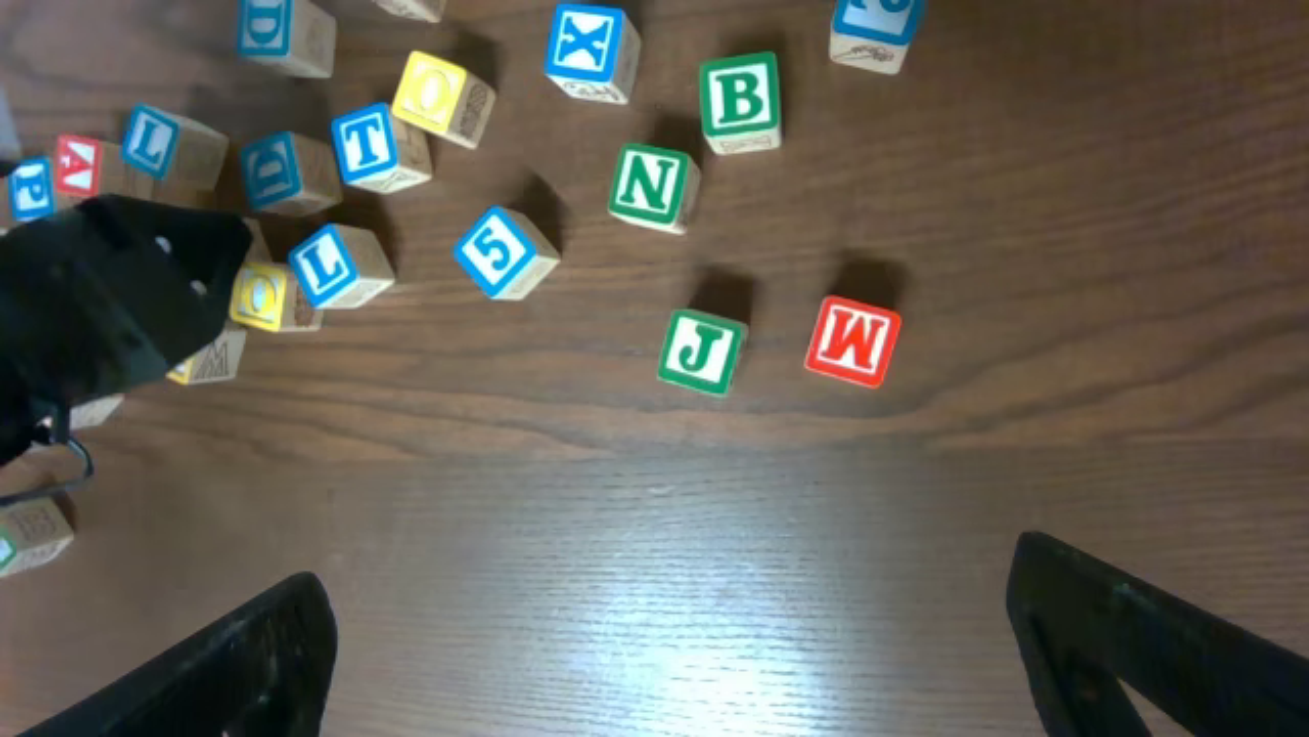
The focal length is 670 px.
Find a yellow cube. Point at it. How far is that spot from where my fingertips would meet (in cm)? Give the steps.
Where the fingertips would meet: at (646, 609), depth: about 9.5 cm
Yellow cube: at (442, 103), depth: about 28.9 cm
Ahead = object depth - fingertip depth = 28.9 - 9.5 = 19.4 cm
Right of the fingertips: about -8.9 cm
Down from the fingertips: about -14.9 cm
Total distance = sqrt(ahead^2 + right^2 + down^2) = sqrt(19.4^2 + (-8.9)^2 + (-14.9)^2) = 26.0 cm
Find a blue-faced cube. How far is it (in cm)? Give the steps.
Position in the image: (506, 254)
Edge pixels: (476, 226), (535, 285)
Span in the image = sqrt((535 - 476)^2 + (285 - 226)^2) = 83 px
Real span: about 3.6 cm
Distance = focal length * real span / span in the image = 670 * 3.6 / 83 = 29.1 cm
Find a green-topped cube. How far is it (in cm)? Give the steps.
Position in the image: (657, 177)
Edge pixels: (614, 177), (695, 197)
Span in the image = sqrt((695 - 614)^2 + (197 - 177)^2) = 83 px
Real span: about 3.5 cm
Distance = focal length * real span / span in the image = 670 * 3.5 / 83 = 28.3 cm
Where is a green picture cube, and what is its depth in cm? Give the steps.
Position in the image: (706, 338)
Edge pixels: (665, 341), (737, 362)
Span in the image = sqrt((737 - 665)^2 + (362 - 341)^2) = 75 px
Real span: about 3.1 cm
Distance = focal length * real span / span in the image = 670 * 3.1 / 75 = 27.7 cm
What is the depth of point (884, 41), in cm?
24.7
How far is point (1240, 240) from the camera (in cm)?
25.1
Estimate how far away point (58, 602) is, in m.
0.408
